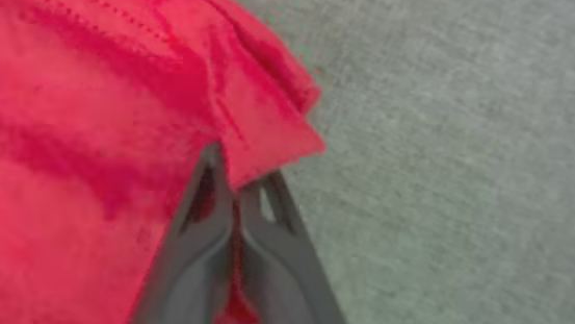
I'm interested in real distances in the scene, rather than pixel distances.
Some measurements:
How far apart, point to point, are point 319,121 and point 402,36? 0.028m
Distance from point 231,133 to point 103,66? 0.034m
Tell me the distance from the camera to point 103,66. 0.109m
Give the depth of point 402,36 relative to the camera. 0.122m
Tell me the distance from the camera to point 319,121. 0.119m
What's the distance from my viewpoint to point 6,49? 0.106m
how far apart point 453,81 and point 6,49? 0.104m
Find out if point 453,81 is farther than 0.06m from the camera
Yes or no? yes
